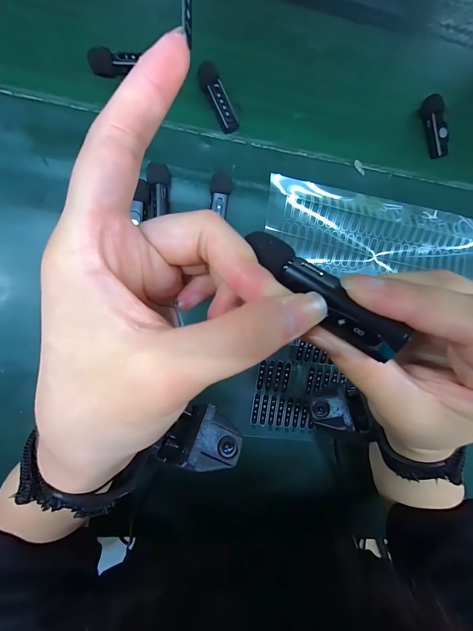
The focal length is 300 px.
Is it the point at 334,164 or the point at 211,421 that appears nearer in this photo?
the point at 211,421

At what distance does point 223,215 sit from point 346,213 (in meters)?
0.125

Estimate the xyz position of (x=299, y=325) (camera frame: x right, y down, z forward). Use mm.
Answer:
(19, 3, 89)

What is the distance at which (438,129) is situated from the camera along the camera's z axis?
1.046ft

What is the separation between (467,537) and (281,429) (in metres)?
0.163

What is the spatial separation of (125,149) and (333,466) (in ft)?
1.095

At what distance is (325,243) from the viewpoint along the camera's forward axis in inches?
12.06

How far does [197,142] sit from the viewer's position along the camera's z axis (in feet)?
0.938

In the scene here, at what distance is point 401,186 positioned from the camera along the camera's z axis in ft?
1.060

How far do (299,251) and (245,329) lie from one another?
243 mm

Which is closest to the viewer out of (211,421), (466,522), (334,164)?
(211,421)

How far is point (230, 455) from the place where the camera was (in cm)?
14.9

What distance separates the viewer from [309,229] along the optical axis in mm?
300

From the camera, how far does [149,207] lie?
10.75 inches

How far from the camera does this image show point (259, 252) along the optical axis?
0.100 m

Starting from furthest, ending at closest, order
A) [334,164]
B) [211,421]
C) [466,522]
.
[334,164]
[466,522]
[211,421]

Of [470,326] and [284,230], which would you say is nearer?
[470,326]

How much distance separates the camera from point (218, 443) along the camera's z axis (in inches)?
5.81

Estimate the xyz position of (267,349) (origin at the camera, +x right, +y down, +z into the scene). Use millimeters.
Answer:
(9, 10, 85)

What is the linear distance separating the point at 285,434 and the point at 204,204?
0.828ft

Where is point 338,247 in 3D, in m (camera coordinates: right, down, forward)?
(0.106, -0.071, 0.309)

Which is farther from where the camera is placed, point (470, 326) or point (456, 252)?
point (456, 252)

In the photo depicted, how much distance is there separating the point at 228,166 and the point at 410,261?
218mm
